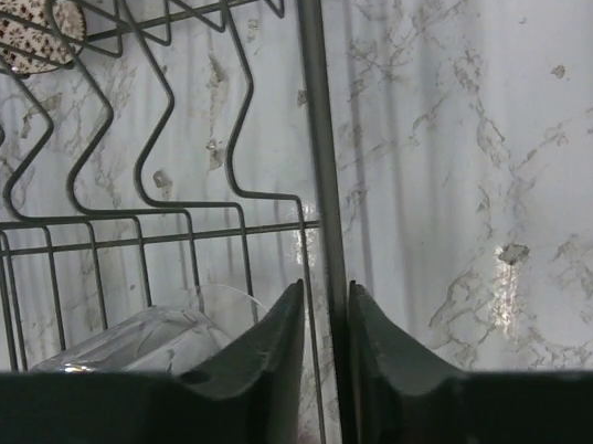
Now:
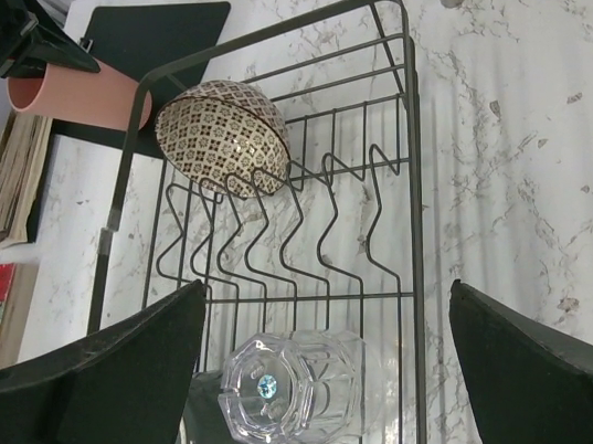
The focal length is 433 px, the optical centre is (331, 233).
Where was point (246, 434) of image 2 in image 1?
out of view
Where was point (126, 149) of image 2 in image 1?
out of view
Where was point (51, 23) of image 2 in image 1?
out of view
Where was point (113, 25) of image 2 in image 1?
out of view
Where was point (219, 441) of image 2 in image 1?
out of view
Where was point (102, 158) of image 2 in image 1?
out of view
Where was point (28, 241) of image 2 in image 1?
out of view
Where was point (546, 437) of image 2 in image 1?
on the gripper
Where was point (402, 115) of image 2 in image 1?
out of view
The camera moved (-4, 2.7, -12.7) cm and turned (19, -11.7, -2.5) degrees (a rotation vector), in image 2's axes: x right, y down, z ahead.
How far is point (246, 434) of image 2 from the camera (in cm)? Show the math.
Same point in image 1: out of view, so can't triangulate
Estimated depth: about 24.7 cm
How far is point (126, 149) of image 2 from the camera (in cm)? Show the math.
Same point in image 1: out of view, so can't triangulate
Estimated depth: about 36.6 cm
